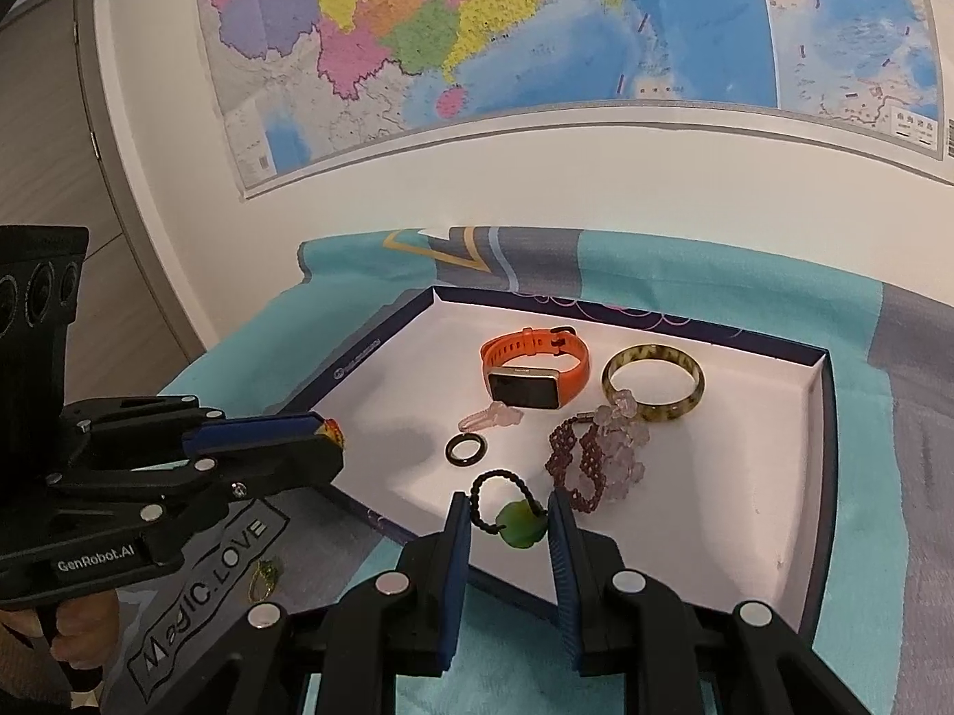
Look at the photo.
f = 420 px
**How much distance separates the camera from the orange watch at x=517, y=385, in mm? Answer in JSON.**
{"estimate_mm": 239}

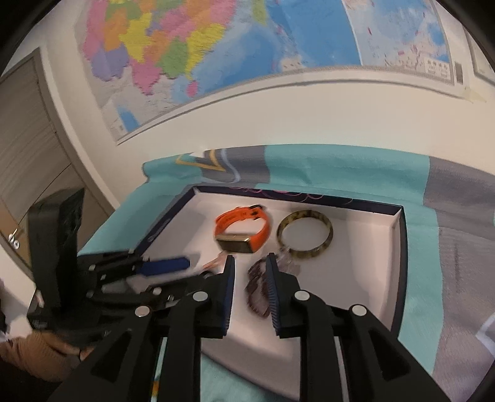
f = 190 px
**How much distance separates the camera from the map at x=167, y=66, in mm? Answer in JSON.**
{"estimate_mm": 257}

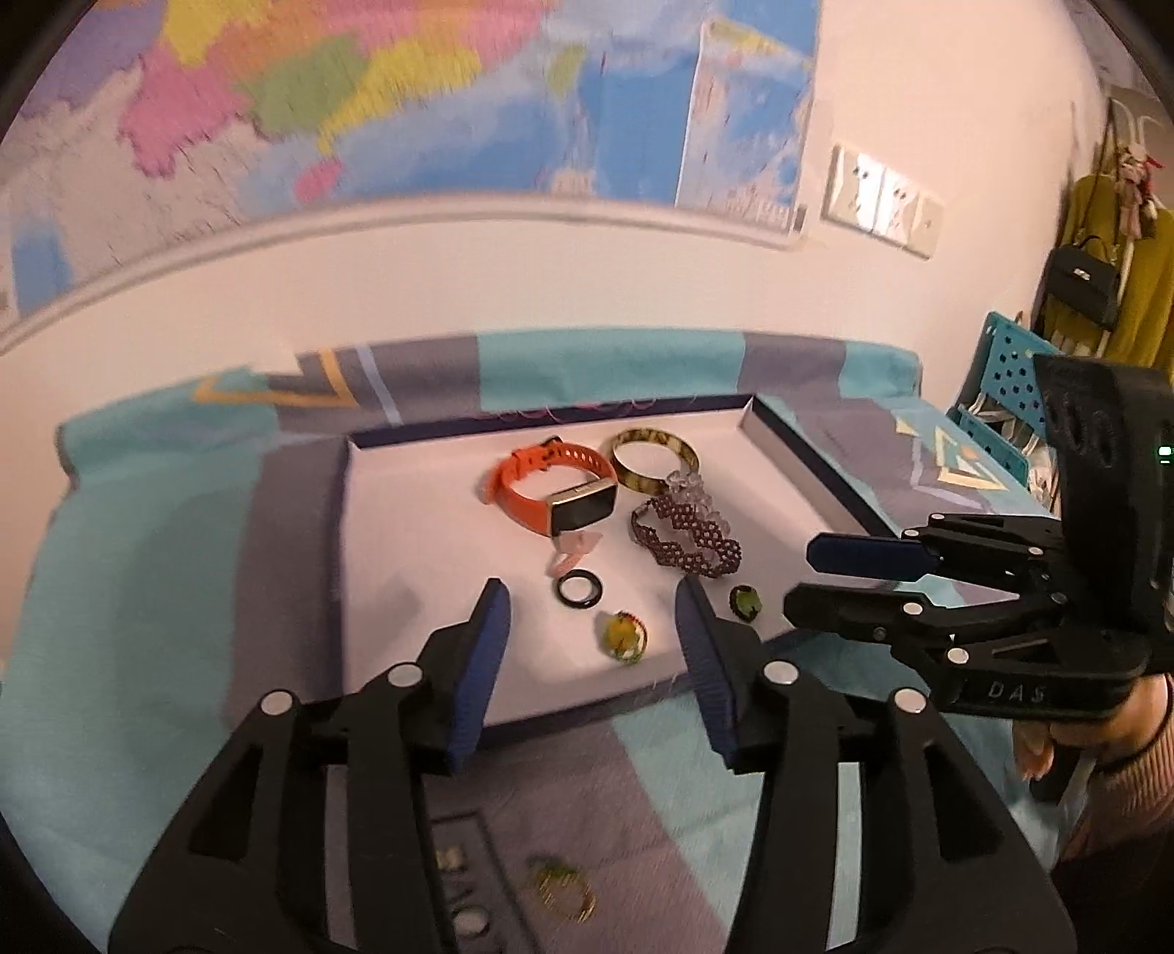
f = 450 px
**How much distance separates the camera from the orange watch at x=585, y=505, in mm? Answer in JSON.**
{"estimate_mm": 238}

